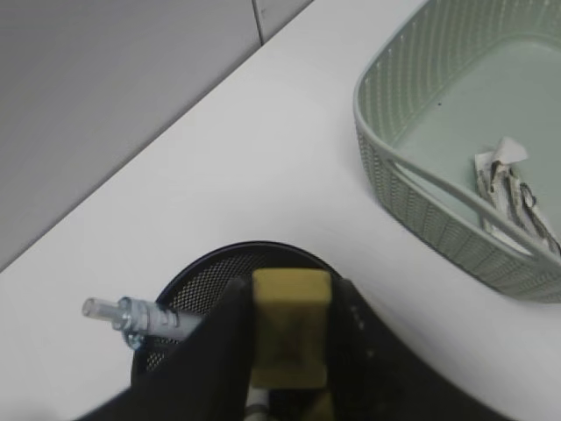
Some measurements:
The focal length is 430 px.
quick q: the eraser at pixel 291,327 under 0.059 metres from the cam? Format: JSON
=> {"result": false}
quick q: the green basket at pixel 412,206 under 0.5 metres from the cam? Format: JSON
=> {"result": true}
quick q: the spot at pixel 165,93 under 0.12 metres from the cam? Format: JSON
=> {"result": false}
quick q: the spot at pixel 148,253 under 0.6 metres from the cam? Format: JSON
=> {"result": true}
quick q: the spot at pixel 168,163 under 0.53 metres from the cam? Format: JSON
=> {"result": true}
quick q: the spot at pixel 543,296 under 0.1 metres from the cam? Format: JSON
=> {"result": false}
